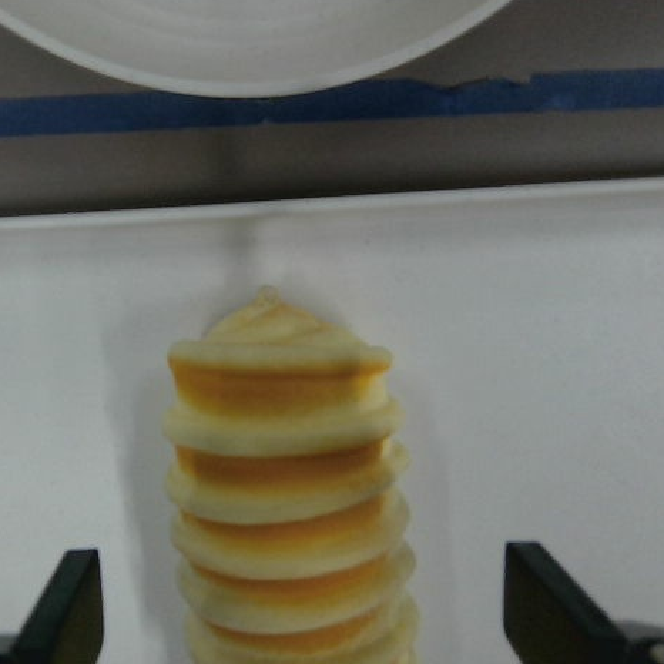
Prompt: Fingertips to the plate at pixel [210, 37]: how far? Reply in plain English.
Response: I'd put it at 12.9 cm.

